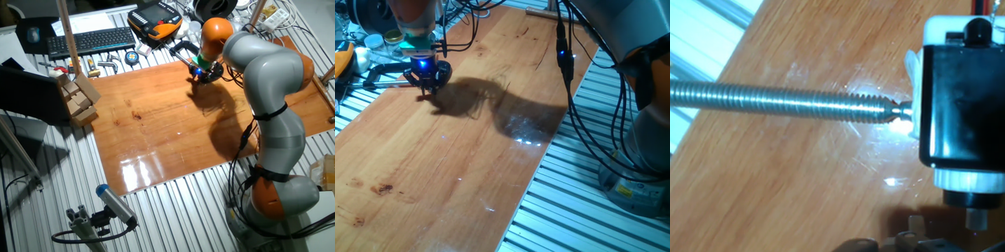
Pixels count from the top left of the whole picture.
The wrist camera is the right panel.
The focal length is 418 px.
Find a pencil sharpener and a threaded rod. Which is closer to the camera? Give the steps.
Pencil sharpener: pixel (978, 98), depth ≈ 15.2 cm
Threaded rod: pixel (756, 98), depth ≈ 22.1 cm
Depths: 15.2 < 22.1
Answer: pencil sharpener
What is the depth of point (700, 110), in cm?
24.8
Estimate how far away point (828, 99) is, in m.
0.218
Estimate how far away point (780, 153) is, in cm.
24.4
